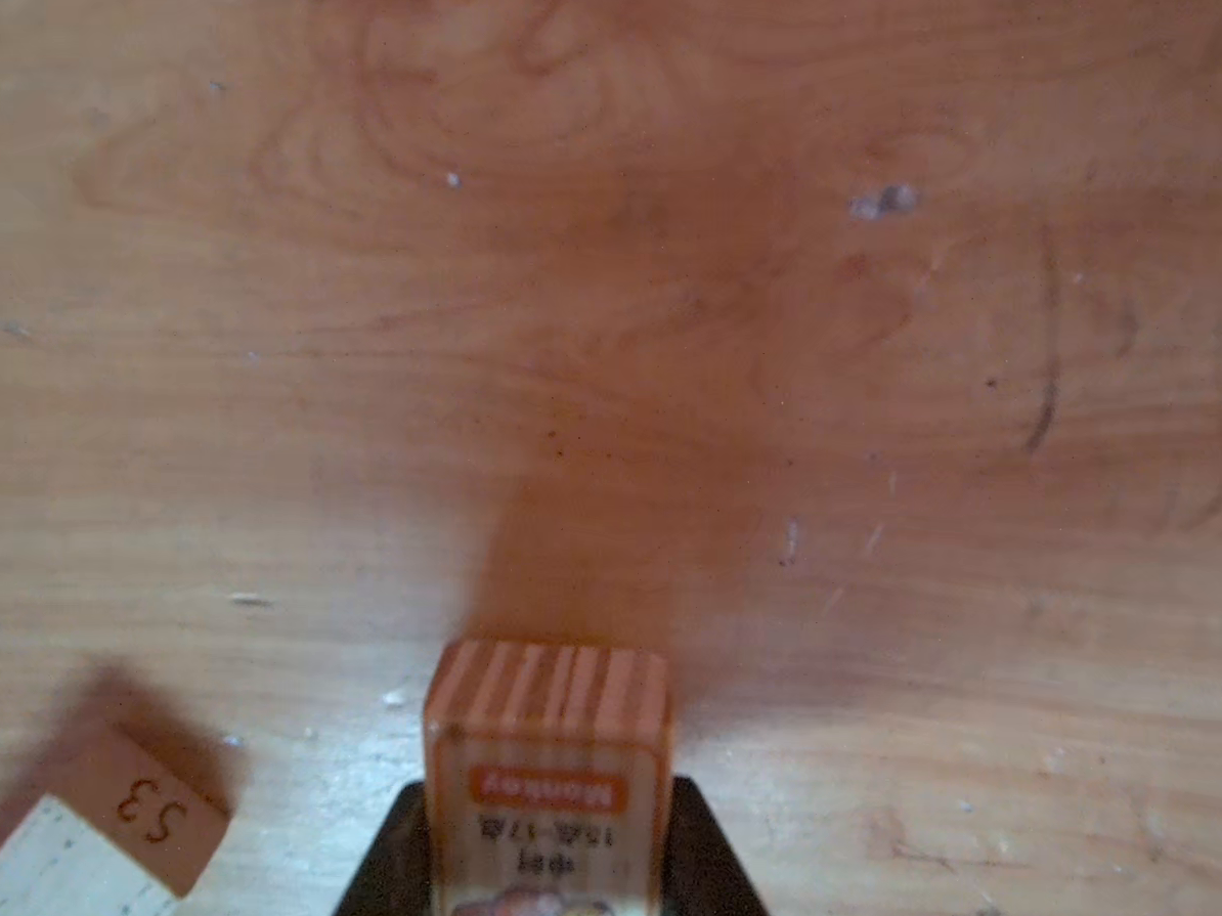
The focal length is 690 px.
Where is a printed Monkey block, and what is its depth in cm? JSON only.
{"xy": [546, 721], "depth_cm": 8.0}
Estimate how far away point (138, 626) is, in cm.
10.7
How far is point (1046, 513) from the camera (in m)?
0.09
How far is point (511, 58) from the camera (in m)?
0.09
